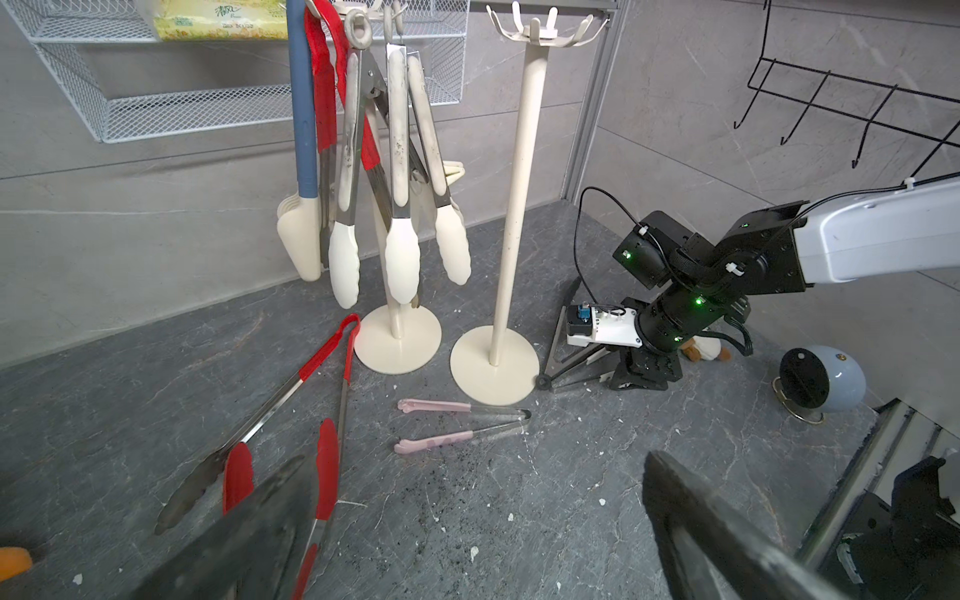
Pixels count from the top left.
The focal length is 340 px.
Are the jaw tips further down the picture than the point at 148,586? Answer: No.
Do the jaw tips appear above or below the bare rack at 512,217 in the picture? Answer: Below.
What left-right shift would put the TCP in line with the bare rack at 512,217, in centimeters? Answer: 4 cm to the right.
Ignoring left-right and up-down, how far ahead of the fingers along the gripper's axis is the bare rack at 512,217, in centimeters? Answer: 30 cm.
